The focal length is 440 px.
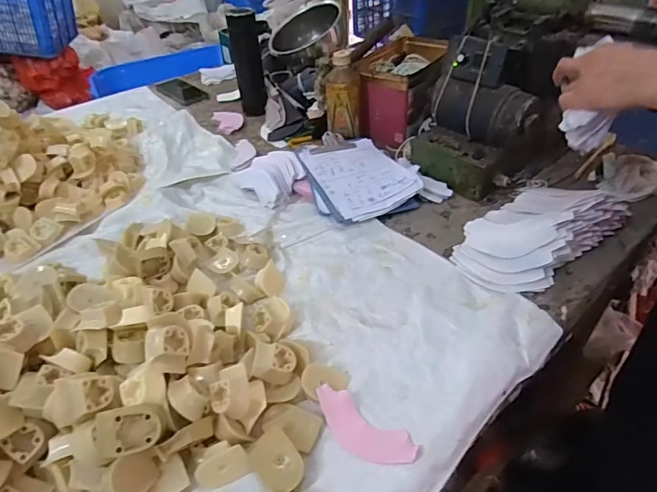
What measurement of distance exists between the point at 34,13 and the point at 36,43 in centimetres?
12.9

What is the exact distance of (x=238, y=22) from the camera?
0.942 metres

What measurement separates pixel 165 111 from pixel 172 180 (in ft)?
1.082

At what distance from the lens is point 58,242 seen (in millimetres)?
707

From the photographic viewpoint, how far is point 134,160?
0.884m

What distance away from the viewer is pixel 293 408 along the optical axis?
0.456m

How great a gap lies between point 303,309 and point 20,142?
0.588 meters

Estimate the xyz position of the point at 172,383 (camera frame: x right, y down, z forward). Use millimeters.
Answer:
(-153, 135, 428)

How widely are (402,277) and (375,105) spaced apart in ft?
1.350

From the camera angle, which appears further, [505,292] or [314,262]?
[314,262]

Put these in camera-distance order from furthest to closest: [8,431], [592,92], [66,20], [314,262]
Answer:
1. [66,20]
2. [314,262]
3. [592,92]
4. [8,431]

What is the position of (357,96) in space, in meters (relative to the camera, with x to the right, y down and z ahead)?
(0.054, -0.284, 0.829)

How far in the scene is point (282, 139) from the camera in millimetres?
930

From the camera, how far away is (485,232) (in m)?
0.612

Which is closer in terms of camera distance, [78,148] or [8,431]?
[8,431]

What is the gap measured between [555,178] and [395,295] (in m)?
0.399

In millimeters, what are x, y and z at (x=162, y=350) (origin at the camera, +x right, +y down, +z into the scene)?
(-157, 99, 412)

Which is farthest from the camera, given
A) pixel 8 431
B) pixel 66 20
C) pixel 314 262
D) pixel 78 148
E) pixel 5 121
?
pixel 66 20

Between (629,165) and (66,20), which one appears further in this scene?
(66,20)

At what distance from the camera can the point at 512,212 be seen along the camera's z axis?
63.4 cm

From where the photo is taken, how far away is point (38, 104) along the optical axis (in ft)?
7.325

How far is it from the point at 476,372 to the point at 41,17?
2359 mm

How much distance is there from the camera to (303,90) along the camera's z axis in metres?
1.034
